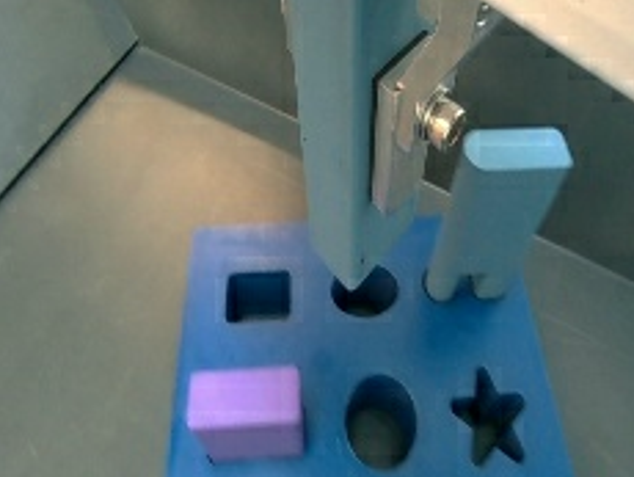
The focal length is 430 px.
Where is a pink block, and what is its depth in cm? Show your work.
Pixel: (238, 414)
Opposite edges: (188, 418), (301, 410)
Size in the image = sqrt((301 - 188)^2 + (418 - 410)^2) = 113 px
True size ≈ 5.2 cm
Depth = focal length * true size / size in the image = 430 * 5.2 / 113 = 19.8 cm
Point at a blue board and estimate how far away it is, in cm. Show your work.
Pixel: (461, 379)
Opposite edges: (175, 403), (552, 403)
Size in the image = 552 - 175 = 377 px
True size ≈ 22.5 cm
Depth = focal length * true size / size in the image = 430 * 22.5 / 377 = 25.7 cm
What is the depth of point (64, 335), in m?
0.32
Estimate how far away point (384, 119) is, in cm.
12.4
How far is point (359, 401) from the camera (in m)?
0.28
